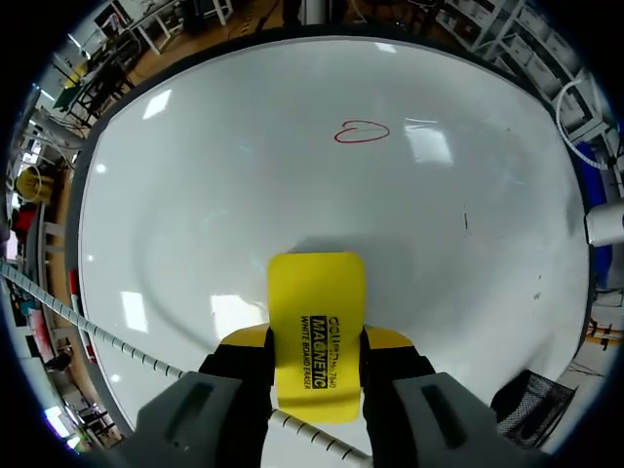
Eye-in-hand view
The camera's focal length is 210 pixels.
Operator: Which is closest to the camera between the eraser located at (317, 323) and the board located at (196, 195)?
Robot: The eraser.
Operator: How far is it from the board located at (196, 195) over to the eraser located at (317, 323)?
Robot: 12.4 cm.
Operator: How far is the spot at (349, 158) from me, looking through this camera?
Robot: 13.4 cm.
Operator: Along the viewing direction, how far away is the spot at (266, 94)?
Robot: 14.4 cm.
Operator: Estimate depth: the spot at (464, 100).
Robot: 14.1 cm.
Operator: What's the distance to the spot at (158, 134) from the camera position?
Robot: 14.5 cm.
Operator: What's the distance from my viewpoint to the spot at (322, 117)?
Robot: 13.9 cm.
